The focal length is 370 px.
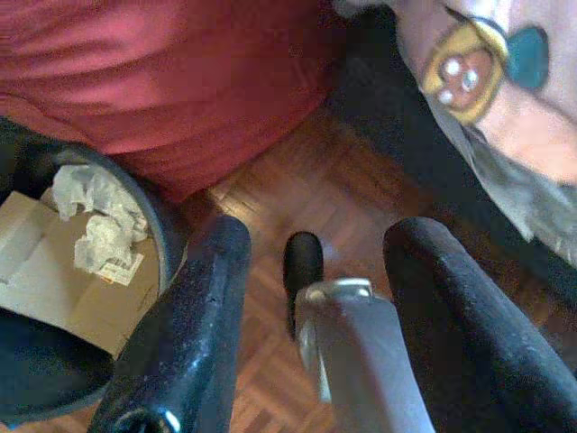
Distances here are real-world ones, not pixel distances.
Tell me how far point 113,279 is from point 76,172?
0.154 metres

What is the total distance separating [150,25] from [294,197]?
429 millimetres

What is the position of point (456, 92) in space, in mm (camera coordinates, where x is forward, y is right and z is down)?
(283, 133, -97)

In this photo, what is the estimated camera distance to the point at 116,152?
14.83 inches

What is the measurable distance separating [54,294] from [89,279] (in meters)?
0.045

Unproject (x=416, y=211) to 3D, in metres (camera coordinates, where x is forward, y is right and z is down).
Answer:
(0.658, 0.235, -0.009)

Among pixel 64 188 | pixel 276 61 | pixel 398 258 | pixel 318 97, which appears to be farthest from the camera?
pixel 318 97

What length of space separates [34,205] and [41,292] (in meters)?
0.118

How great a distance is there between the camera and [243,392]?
0.646m

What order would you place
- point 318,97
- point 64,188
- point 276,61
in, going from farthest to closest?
point 318,97 > point 64,188 > point 276,61

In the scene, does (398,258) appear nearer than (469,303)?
No

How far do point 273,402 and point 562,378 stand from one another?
0.672 meters

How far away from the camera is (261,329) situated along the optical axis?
0.649 metres

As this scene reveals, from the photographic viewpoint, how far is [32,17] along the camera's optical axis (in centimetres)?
19.5

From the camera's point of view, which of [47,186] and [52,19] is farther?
[47,186]

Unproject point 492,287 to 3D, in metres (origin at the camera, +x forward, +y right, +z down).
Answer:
(0.069, 0.039, 0.014)

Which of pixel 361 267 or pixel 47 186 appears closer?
pixel 47 186

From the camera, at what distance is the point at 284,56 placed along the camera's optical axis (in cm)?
40.6

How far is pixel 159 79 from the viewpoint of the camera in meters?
0.304

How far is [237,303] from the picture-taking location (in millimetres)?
75

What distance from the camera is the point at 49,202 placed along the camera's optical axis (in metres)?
0.478

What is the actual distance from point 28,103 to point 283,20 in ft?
0.776

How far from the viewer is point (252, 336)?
0.647 metres
